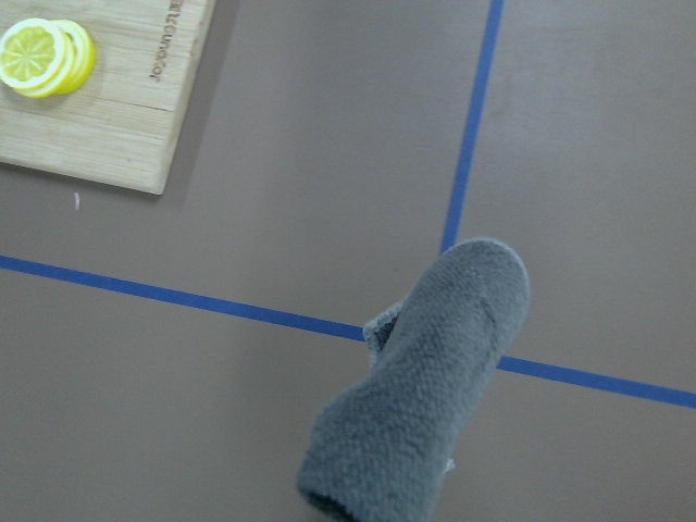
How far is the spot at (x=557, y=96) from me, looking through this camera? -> 14.7 inches
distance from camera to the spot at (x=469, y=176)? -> 14.8 inches
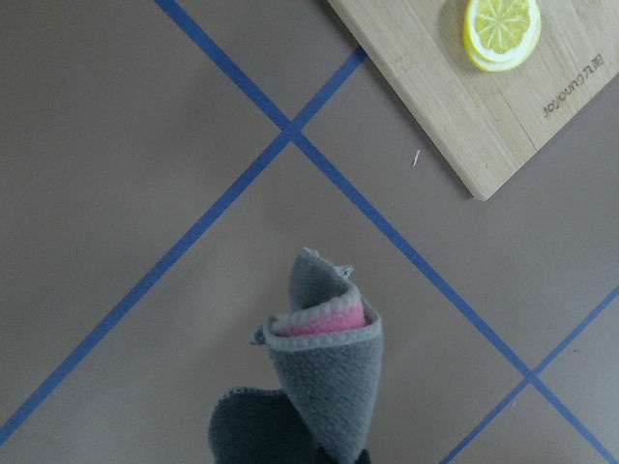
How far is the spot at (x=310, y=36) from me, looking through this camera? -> 13.0 inches
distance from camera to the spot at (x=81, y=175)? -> 12.6 inches
